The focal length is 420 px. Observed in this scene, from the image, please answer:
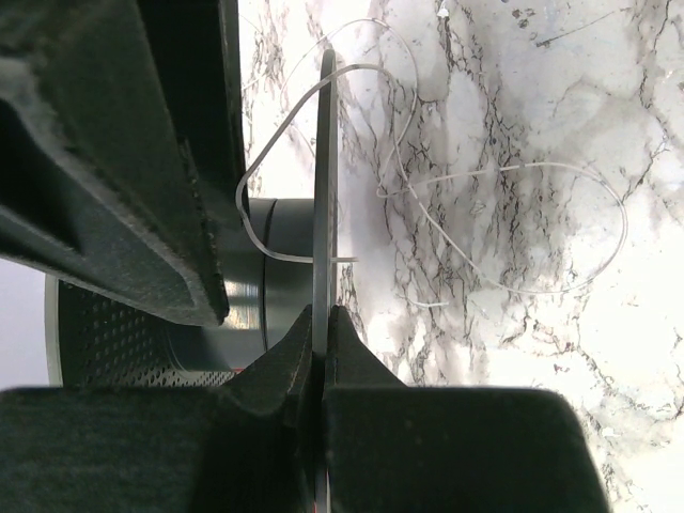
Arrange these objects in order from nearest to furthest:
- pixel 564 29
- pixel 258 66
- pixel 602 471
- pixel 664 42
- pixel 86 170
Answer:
pixel 86 170 < pixel 664 42 < pixel 564 29 < pixel 602 471 < pixel 258 66

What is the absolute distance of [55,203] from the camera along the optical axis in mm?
64

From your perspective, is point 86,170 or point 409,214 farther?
point 409,214

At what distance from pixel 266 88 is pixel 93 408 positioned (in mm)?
368

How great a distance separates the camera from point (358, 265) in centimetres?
34.6

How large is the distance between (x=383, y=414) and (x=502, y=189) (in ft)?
0.836

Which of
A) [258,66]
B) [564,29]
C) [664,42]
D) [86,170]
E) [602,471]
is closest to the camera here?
[86,170]

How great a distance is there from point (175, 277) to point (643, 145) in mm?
236

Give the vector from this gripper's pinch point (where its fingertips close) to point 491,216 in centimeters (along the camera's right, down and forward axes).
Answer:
(10.1, -4.8, 12.1)

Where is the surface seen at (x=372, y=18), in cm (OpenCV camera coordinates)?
(1.8, -16.7, 28.6)

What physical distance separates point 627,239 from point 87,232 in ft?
0.830

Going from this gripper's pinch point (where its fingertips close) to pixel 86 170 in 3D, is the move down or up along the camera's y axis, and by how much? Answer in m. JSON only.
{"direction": "up", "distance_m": 0.028}

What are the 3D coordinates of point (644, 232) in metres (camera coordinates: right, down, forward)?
(0.160, -0.016, 0.222)

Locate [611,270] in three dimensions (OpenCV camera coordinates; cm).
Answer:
(15.1, 0.5, 23.5)

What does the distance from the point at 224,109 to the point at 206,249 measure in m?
0.037

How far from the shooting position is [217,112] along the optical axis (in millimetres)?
99

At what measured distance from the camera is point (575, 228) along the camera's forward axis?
0.241 metres

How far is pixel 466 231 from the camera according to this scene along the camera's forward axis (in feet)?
0.927

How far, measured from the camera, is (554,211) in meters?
0.246

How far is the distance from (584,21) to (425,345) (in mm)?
228

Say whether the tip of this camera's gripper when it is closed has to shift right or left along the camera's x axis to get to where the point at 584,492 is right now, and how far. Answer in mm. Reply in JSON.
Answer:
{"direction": "right", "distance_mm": 23}

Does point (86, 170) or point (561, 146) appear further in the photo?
point (561, 146)

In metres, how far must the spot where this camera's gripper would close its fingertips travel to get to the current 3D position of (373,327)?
0.208

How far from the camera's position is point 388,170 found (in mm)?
307

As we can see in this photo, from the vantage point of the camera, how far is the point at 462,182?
276 mm

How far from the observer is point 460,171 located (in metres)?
0.275

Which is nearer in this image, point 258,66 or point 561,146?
point 561,146
